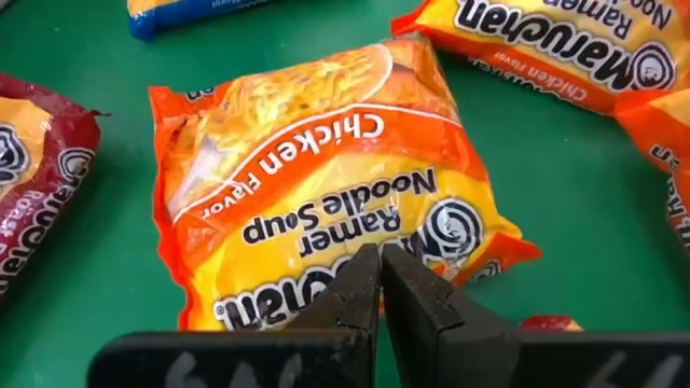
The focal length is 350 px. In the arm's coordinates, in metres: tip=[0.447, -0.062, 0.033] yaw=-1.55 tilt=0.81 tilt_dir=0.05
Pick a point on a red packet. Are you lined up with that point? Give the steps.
Red packet: at (31, 184)
Where the gripper would land, going straight down: (377, 281)
Gap right in the image ≈ -0.134 m
Gap up in the image ≈ 0.034 m
Image right, in the arm's axes = (cos(yaw), sin(yaw)) = (cos(-1.55), sin(-1.55)) = (0.021, -1.000)
Image up, in the arm's axes = (-sin(yaw), cos(yaw)) = (1.000, 0.021)
Move = gap right × image right + gap up × image up = -0.134 × (0.021, -1.000) + 0.034 × (1.000, 0.021) = (0.031, 0.135) m
New position = tip + move = (0.447, -0.062) + (0.031, 0.135) = (0.478, 0.073) m
Length of the move = √(0.031² + 0.135²) = 0.139 m
Lined up (within 0.02 m)? 0.139 ≥ 0.02, so no
